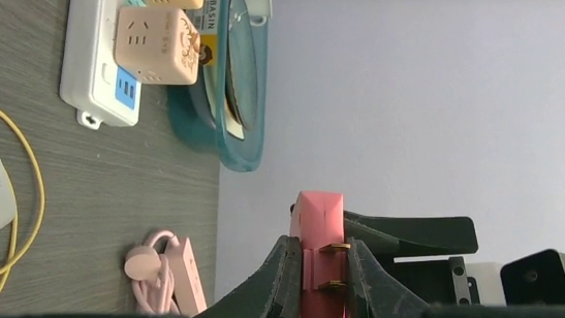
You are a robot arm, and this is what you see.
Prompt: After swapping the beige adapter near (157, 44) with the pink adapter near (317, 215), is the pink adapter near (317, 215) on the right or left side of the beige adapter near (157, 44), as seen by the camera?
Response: left

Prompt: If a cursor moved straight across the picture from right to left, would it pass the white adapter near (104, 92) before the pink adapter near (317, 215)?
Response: no

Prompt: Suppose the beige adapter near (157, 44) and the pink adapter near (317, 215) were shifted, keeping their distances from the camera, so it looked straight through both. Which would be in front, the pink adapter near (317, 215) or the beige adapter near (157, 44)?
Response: the pink adapter

